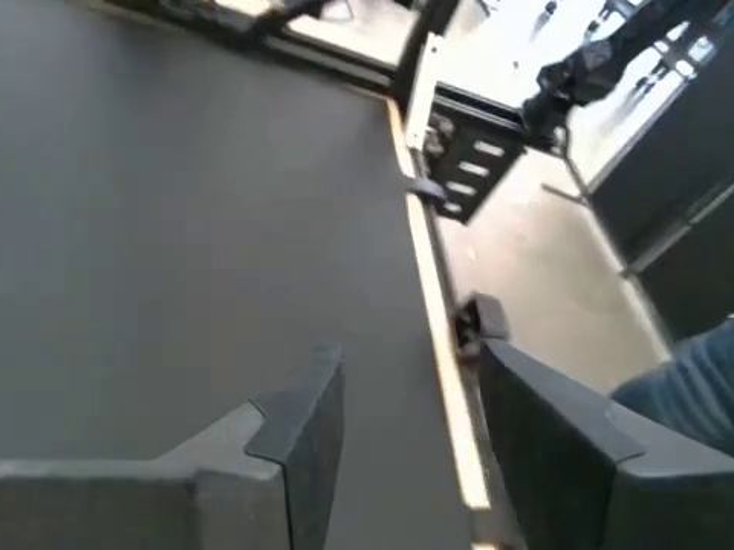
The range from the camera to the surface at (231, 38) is 64.6 cm.
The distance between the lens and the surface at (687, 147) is 213.6 cm.
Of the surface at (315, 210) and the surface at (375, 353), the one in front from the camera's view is the surface at (375, 353).
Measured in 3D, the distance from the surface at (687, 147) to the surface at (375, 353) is 228.4 cm.
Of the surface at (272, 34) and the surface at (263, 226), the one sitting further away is the surface at (272, 34).
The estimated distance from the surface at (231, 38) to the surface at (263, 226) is 33.1 cm.
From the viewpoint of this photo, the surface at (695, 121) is 211.8 cm away.
